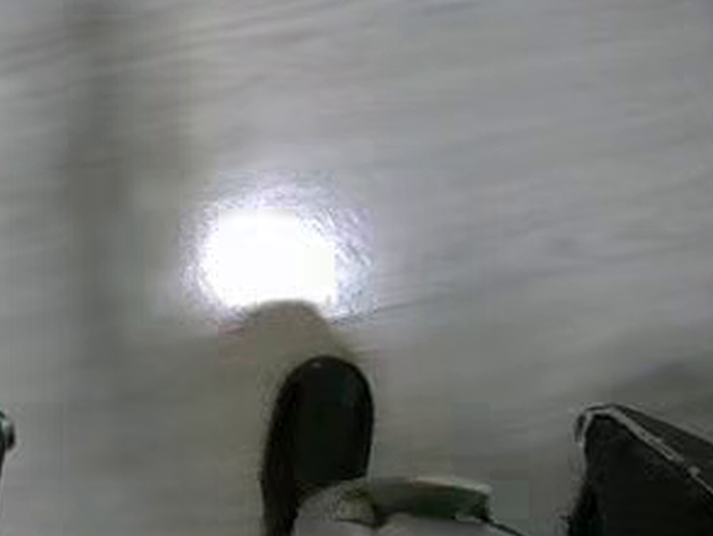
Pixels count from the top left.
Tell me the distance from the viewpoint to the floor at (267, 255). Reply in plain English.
The scene depth at the floor at (267, 255) is 64.2 centimeters.

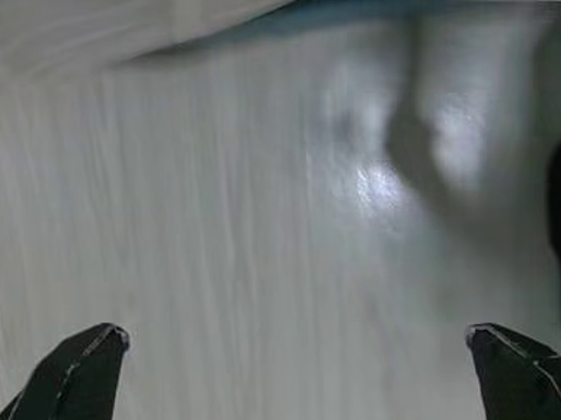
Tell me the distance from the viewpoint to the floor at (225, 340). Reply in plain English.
The scene depth at the floor at (225, 340) is 60.0 centimeters.

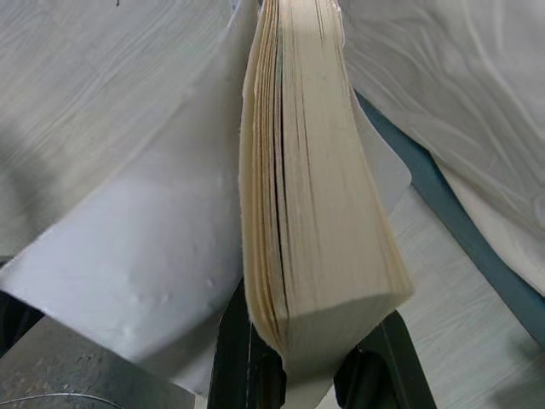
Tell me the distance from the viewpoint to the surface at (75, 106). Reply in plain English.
The scene depth at the surface at (75, 106) is 62.8 centimeters.

